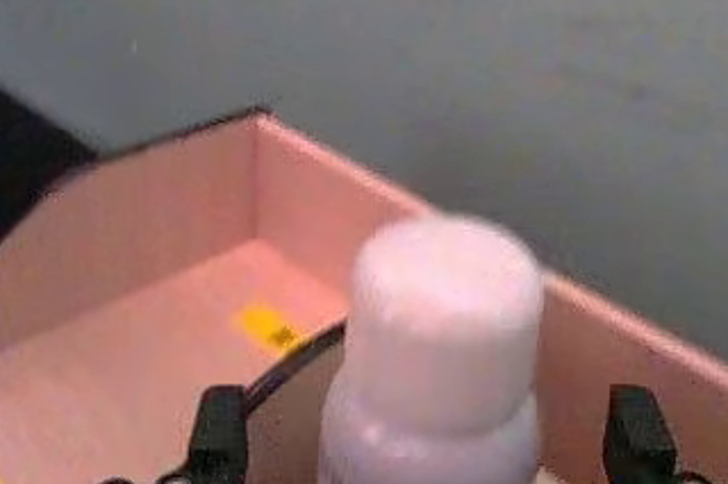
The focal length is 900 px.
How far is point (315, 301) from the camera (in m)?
0.323
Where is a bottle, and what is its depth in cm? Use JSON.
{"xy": [428, 419], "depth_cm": 15.6}
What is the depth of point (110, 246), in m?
0.306
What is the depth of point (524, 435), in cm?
16.7
